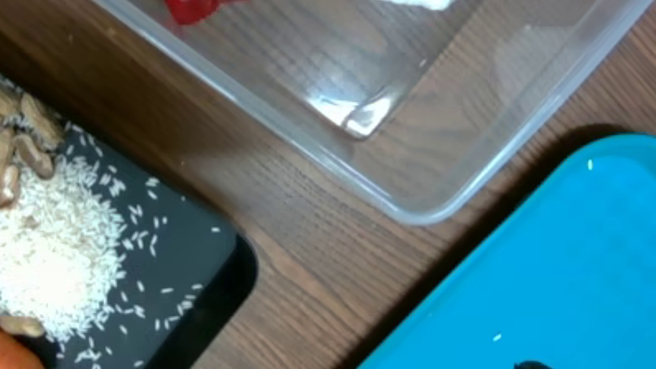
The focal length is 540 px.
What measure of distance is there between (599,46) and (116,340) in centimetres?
28.0

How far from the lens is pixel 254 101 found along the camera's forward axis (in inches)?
7.53

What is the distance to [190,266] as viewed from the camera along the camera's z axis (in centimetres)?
29.9

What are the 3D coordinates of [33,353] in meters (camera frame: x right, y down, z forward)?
(-0.174, 0.100, 0.294)

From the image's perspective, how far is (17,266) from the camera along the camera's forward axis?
276 millimetres

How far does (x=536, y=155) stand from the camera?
12.68 inches

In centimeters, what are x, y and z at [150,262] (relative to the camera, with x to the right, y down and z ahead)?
(-10.1, 4.5, 29.4)

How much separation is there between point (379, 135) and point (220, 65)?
9.5cm

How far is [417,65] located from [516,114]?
0.091m

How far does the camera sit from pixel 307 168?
0.984 ft

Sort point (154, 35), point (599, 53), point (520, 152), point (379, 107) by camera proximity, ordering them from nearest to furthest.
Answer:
point (154, 35), point (599, 53), point (379, 107), point (520, 152)

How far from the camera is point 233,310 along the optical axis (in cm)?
28.6

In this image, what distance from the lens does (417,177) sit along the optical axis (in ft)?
1.023

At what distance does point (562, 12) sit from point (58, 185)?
284 millimetres

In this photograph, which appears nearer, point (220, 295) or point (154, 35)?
point (154, 35)

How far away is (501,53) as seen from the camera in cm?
30.2

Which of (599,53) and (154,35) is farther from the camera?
(599,53)

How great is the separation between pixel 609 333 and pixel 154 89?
314 mm

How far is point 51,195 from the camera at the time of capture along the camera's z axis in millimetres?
271

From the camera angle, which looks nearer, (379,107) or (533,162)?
(379,107)

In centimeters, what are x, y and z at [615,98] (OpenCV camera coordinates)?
(15.7, -4.8, 32.1)

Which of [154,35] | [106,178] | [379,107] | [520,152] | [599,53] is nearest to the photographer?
[154,35]

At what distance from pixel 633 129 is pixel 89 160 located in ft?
0.996
